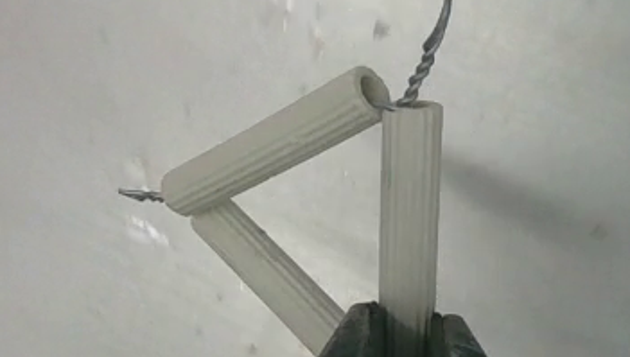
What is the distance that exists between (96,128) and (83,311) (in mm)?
64

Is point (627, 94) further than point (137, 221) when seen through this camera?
No

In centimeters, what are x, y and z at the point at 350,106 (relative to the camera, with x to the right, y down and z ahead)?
(0.7, -1.3, 14.8)

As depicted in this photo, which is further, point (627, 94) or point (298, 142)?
point (627, 94)

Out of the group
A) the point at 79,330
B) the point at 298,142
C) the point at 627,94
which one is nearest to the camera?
the point at 298,142

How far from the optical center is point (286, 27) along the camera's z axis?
25.9 centimetres

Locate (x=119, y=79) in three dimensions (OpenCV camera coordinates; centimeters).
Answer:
(-6.4, -3.3, 27.5)

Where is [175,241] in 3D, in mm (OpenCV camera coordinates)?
(-47, 22, 274)

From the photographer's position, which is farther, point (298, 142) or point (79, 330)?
point (79, 330)

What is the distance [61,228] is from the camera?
28.4 cm

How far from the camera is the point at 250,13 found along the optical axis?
0.859ft

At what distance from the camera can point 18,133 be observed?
28.6cm

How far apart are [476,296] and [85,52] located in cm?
15.4

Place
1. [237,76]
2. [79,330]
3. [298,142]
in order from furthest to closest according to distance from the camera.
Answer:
[79,330] > [237,76] > [298,142]

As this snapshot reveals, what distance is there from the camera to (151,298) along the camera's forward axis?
0.911ft

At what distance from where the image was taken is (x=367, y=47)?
25.3 cm

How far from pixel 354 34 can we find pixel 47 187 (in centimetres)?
12.0

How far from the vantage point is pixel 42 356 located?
29.0 cm

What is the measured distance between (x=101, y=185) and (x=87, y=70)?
39 mm

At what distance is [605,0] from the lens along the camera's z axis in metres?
0.23

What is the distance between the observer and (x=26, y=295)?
29.0 cm

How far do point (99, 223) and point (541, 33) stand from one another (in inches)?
6.36
